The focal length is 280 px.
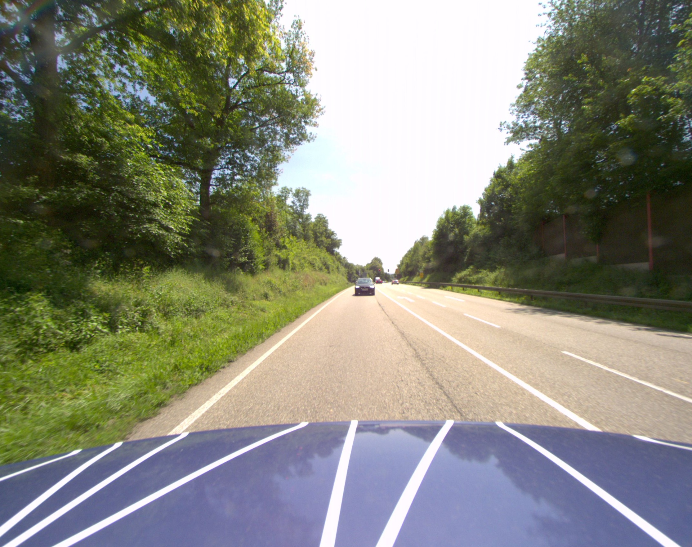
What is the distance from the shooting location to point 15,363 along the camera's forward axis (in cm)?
417

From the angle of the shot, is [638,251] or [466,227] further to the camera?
[466,227]

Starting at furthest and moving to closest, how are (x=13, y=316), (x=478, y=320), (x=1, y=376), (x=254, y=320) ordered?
(x=254, y=320)
(x=478, y=320)
(x=13, y=316)
(x=1, y=376)

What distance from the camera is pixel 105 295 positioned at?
711cm

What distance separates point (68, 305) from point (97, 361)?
2.07m

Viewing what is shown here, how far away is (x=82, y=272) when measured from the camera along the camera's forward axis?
753 cm

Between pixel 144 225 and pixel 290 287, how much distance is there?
11930 millimetres

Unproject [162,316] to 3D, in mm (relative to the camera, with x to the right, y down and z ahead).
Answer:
(-4711, 1112, 7390)

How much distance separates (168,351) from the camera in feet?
20.0

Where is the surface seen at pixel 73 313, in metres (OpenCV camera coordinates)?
(-4.90, 0.73, 5.24)

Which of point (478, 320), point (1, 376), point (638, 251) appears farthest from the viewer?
point (638, 251)

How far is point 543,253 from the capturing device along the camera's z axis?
22.9 m

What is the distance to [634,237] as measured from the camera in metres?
12.9

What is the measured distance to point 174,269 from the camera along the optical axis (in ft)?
36.1

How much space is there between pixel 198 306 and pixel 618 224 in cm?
1954

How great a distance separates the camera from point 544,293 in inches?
558

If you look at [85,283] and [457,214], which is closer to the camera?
[85,283]

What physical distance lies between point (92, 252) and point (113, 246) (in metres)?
0.55

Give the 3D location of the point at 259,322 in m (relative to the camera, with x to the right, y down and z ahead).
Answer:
(-2.98, 1.72, 9.86)

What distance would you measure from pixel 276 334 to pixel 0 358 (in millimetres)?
5046

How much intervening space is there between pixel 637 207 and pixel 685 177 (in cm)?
193

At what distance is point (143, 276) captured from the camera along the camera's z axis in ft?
27.1

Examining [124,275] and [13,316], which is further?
[124,275]
